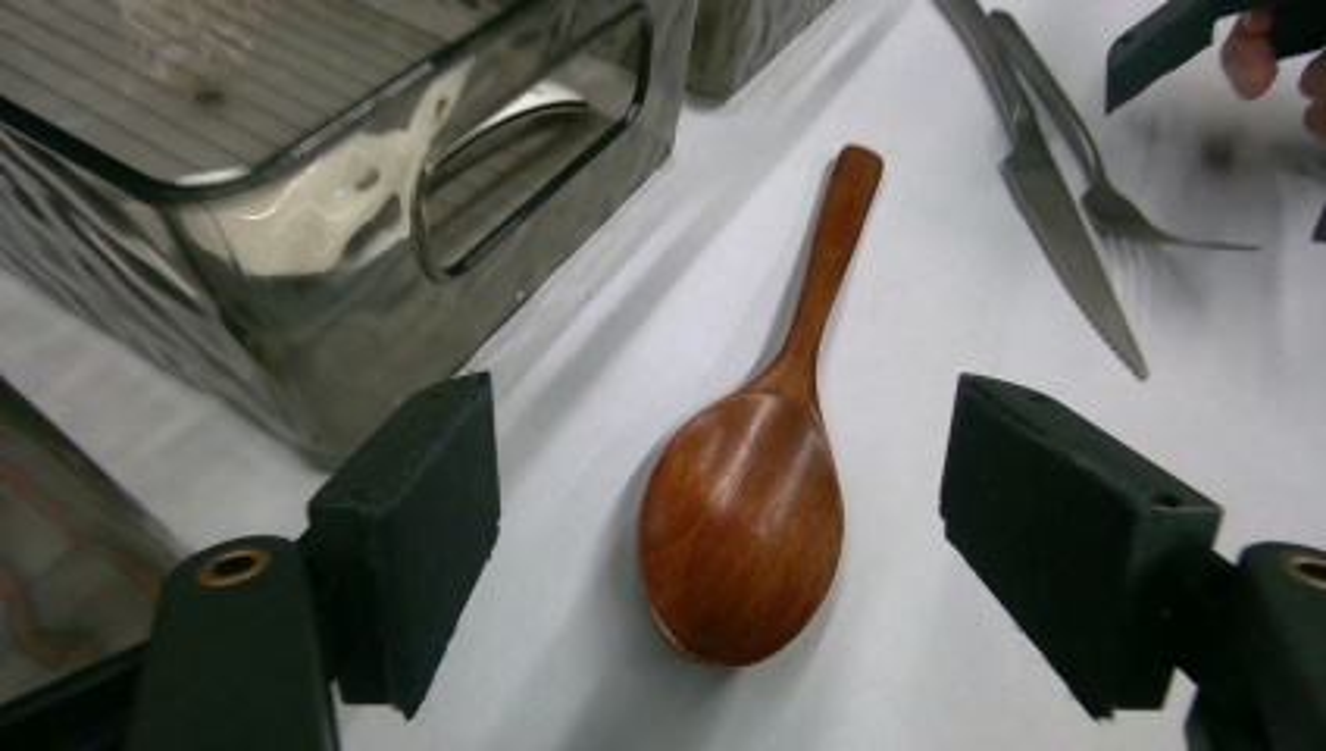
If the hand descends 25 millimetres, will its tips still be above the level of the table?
Yes.
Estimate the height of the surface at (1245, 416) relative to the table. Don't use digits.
Zero millimetres.
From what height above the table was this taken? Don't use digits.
One hundred forty-one millimetres.
